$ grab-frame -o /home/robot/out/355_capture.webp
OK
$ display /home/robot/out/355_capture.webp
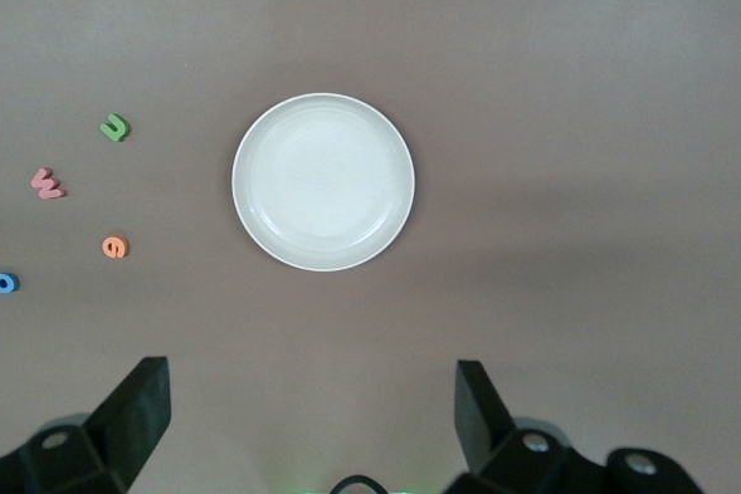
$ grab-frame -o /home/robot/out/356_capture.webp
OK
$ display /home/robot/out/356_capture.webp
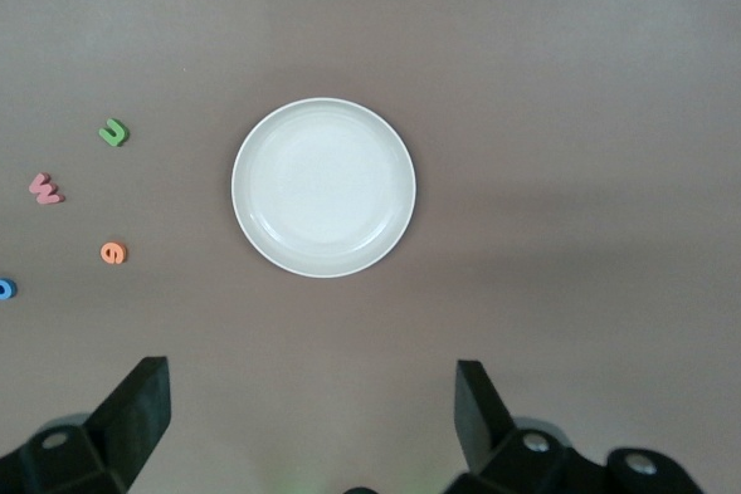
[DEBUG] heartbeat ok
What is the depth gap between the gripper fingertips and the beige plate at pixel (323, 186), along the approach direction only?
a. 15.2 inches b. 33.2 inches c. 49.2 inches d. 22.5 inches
a. 15.2 inches

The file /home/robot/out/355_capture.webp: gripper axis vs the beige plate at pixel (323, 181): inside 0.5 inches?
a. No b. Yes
a. No

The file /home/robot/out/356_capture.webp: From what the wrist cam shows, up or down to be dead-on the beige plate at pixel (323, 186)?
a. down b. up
b. up

